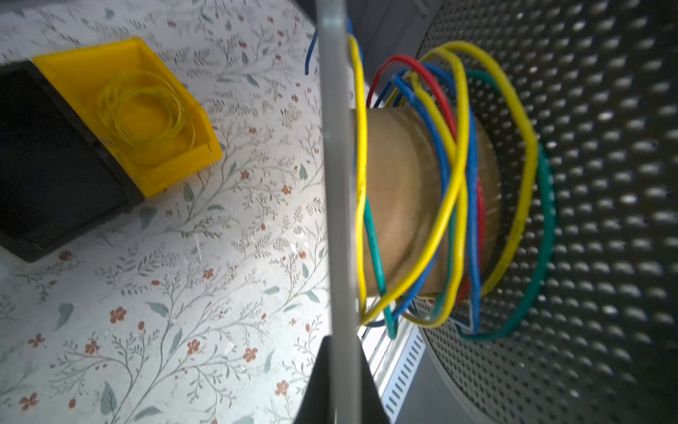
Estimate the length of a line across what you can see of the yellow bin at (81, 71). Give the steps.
Physical size ≈ 12.8 cm
Edges: (95, 134), (170, 71)
Size in pixels = sqrt((170 - 95)^2 + (134 - 71)^2) = 98 px
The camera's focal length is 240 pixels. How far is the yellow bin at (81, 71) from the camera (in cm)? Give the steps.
Distance from the camera = focal length * physical size / size in pixels = 240 * 12.8 / 98 = 31.3 cm
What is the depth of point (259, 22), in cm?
55.1
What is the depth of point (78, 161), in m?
0.326
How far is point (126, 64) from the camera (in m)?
0.341
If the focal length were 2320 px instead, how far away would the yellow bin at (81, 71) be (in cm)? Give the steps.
Distance from the camera = focal length * physical size / size in pixels = 2320 * 12.8 / 98 = 303.0 cm
